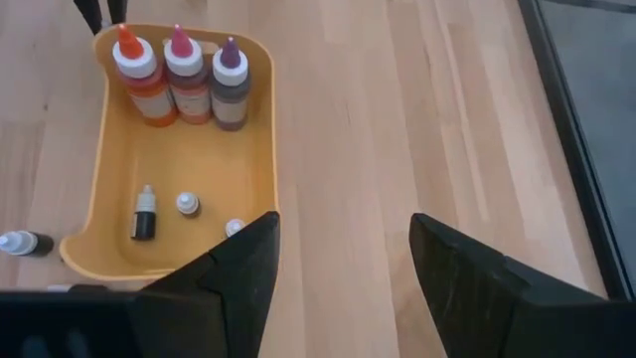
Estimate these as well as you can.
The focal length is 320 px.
Sideways and up-down adjustment to point the claw at the cap seen at (182, 49)?
(A) 4.4 in to the right / 2.4 in down
(B) 4.4 in to the left / 2.4 in down
(C) 4.4 in to the left / 2.4 in up
(D) 4.4 in to the right / 2.4 in up
C
Does the orange tray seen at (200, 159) lie left or right of the jaws?
(A) left
(B) right
A
How far back from the lens is the orange tray?
(A) 6.9 in
(B) 12.7 in
(C) 43.3 in
(D) 23.5 in
B
how much further forward from the gripper tips to the cap seen at (182, 49)
(A) 2.2 in
(B) 6.4 in
(C) 3.8 in
B
